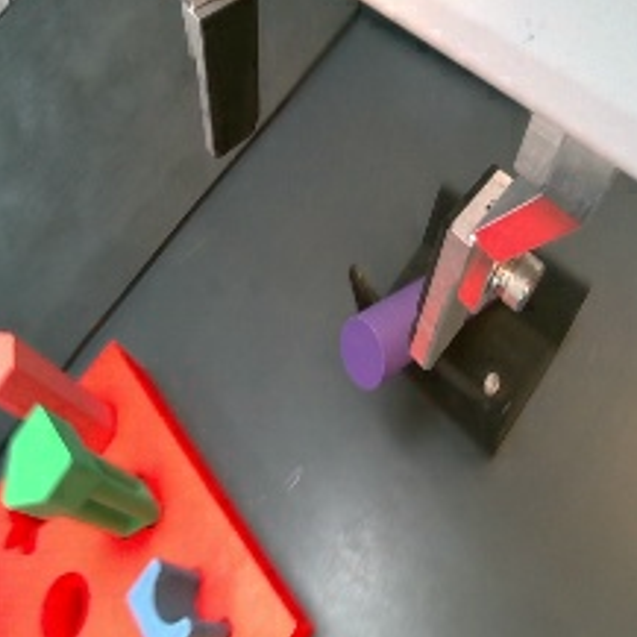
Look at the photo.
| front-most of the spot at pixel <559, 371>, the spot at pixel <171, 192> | the spot at pixel <559, 371> |
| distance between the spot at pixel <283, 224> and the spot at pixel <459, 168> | 16.5 centimetres |
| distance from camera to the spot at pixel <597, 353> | 33.7 centimetres |
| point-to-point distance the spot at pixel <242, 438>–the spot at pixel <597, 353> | 26.9 centimetres |
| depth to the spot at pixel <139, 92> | 43.7 centimetres |
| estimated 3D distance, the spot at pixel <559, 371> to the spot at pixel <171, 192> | 36.5 centimetres |
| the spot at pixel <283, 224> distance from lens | 44.2 centimetres |
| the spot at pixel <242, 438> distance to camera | 37.4 centimetres |
